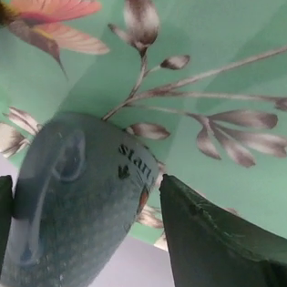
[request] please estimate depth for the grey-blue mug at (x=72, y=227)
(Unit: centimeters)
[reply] About 15.0 cm
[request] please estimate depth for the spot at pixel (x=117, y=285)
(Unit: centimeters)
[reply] About 33.3 cm
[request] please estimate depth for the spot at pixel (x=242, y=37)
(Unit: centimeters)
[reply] About 10.0 cm
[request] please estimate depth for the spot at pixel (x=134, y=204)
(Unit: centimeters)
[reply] About 17.3 cm
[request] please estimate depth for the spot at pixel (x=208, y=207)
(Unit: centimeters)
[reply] About 10.7 cm
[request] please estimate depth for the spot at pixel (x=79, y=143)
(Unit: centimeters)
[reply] About 15.7 cm
